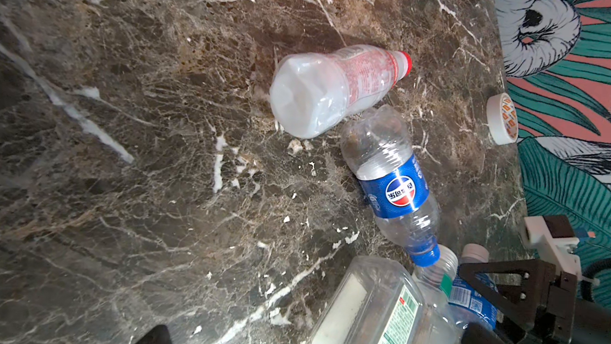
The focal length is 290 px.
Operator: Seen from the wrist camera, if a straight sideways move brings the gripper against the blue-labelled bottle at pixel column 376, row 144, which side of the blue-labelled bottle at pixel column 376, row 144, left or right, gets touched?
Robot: left
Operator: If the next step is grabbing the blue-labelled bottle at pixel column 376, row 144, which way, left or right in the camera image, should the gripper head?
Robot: right
